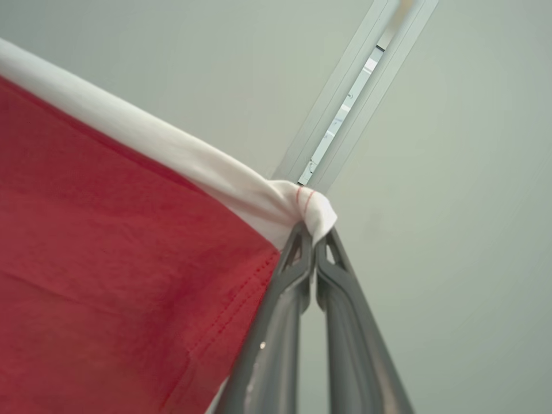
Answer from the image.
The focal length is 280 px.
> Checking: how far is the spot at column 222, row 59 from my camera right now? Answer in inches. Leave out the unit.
17.6
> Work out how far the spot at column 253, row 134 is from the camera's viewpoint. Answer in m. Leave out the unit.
0.448
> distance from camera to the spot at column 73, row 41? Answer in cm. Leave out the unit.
45.7
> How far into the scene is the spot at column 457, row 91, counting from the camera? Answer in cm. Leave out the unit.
42.1
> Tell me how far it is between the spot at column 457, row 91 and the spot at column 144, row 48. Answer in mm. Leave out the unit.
497
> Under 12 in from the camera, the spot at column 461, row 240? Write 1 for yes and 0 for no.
0
